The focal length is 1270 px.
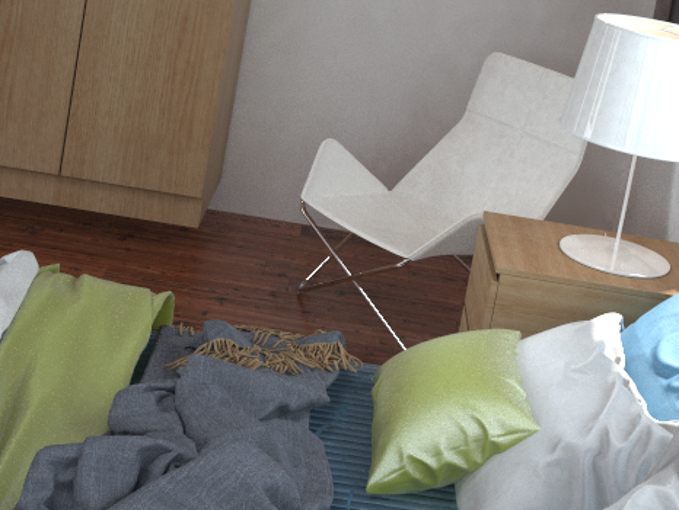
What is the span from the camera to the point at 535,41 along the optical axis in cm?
445

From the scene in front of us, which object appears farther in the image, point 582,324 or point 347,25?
point 347,25

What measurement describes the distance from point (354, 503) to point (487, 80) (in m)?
2.06

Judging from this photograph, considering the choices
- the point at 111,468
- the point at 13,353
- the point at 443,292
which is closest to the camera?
the point at 111,468

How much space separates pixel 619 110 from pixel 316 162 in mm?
1245

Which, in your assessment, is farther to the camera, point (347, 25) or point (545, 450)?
point (347, 25)

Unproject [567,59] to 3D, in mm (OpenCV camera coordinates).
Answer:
(810, -684, 4466)

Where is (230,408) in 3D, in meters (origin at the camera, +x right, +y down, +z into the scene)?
(-0.18, 0.26, 2.35)

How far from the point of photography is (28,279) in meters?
2.81

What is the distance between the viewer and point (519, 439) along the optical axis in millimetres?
2338

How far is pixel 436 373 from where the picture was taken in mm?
2498

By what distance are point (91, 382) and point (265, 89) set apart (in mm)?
2209

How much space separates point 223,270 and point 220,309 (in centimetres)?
31

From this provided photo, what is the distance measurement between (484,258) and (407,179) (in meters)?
0.99

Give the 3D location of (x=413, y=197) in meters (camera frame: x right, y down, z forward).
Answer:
(0.24, -0.18, 4.13)

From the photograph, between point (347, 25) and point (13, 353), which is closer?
point (13, 353)

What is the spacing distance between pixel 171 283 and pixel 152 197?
0.29 meters

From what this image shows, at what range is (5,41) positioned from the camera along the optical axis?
12.9 ft

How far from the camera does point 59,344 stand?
2584 mm

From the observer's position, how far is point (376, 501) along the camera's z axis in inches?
94.0

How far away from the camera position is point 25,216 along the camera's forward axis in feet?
14.2

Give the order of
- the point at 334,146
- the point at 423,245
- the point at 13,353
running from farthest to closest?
the point at 334,146 > the point at 423,245 > the point at 13,353

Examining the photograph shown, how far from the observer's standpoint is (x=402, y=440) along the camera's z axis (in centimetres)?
239
